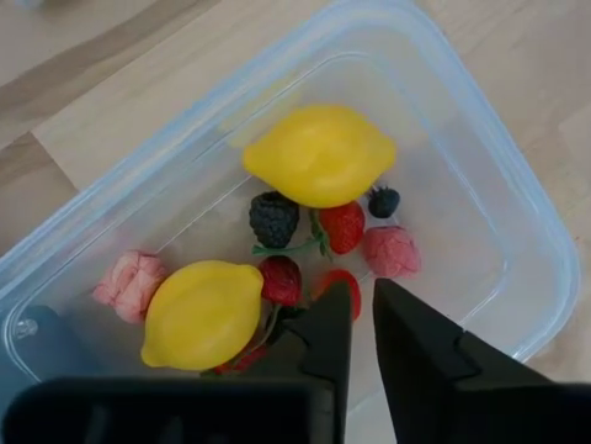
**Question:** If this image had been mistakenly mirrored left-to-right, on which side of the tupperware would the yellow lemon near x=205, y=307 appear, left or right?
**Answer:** right

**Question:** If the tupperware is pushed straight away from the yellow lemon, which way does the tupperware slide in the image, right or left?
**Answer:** right

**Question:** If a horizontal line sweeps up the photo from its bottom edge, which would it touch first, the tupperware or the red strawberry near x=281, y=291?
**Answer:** the red strawberry

